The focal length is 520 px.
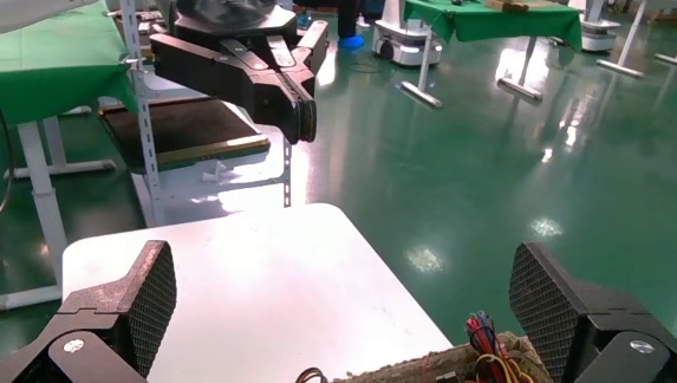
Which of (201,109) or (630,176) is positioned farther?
(630,176)

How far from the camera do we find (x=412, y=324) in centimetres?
89.2

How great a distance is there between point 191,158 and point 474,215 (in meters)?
1.401

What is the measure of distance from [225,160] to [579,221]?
1.743 metres

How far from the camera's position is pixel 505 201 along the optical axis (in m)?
2.682

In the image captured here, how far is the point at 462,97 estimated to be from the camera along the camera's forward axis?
4038 millimetres

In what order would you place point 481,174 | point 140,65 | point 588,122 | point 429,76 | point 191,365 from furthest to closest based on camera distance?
point 429,76, point 588,122, point 481,174, point 140,65, point 191,365

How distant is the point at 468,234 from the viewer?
7.882 ft

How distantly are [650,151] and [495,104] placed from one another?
3.485 ft

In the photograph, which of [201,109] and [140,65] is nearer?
[140,65]

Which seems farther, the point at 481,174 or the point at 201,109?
the point at 481,174

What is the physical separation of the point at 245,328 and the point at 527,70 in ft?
14.738

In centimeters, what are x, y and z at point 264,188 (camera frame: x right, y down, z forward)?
(-27.7, -0.9, 189.7)

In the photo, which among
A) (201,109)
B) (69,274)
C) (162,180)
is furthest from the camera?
(201,109)

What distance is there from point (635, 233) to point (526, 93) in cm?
190.2

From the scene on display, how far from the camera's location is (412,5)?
12.780ft

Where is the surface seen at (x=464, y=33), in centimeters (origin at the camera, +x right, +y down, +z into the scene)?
(85.8, -107.6, 365.6)

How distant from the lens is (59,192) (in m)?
2.297

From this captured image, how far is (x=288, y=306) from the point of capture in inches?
35.36

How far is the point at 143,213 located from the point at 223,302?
1.449m

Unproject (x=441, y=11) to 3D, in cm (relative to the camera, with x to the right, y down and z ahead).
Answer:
(69.2, -122.2, 363.4)

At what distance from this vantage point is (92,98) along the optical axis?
1.366m

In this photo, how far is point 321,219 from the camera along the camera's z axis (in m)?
1.148
